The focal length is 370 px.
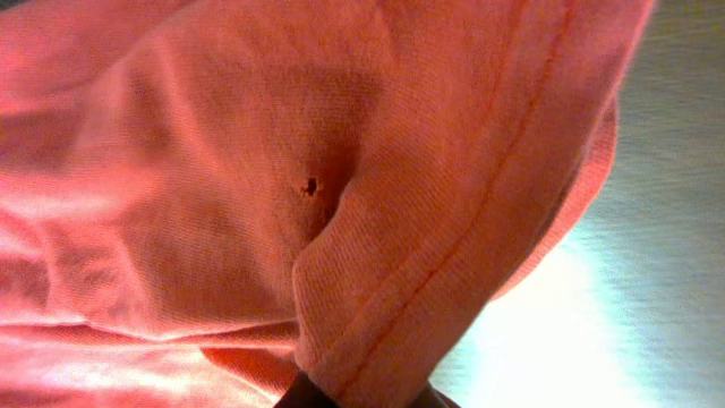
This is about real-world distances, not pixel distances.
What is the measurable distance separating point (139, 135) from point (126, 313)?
0.237 ft

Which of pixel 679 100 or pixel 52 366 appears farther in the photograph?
pixel 52 366

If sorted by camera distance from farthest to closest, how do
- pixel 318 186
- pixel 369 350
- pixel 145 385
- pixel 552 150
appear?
pixel 145 385 > pixel 318 186 > pixel 552 150 > pixel 369 350

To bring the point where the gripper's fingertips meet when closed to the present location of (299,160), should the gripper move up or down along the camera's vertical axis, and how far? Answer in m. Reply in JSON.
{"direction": "up", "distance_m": 0.048}

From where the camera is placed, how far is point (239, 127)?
11.5 cm

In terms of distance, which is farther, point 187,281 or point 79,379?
point 79,379

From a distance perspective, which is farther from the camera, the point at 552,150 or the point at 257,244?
the point at 257,244

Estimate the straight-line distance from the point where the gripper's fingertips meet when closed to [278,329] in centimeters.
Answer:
5.1

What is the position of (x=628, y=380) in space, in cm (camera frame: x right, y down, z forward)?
(10.5, 6.9, 14.2)

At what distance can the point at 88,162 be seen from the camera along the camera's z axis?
0.427ft

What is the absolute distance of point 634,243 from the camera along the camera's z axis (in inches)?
4.57

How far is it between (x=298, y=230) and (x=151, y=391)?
4.89 inches

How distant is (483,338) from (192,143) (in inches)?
4.98

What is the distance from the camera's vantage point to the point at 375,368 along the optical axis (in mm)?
67

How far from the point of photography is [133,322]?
5.66 inches

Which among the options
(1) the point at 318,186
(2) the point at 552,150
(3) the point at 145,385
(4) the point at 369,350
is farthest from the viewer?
(3) the point at 145,385

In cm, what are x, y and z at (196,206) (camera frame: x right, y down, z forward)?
(-5.7, 0.1, 12.9)

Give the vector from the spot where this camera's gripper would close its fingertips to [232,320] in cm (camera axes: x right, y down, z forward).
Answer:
(-4.5, 0.7, 3.7)

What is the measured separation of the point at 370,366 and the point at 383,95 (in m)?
0.07

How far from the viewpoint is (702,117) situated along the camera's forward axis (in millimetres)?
98

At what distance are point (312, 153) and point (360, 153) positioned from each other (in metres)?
0.01

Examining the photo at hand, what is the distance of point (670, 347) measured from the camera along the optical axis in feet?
0.43

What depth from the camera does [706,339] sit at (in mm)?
129

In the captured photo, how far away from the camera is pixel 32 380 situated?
18.0cm

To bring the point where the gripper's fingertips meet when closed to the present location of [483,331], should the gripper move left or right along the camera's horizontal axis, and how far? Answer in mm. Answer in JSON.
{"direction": "right", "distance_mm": 47}

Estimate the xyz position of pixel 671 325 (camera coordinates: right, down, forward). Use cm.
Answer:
(11.0, 4.3, 12.8)

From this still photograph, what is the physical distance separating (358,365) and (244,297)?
7.4 cm
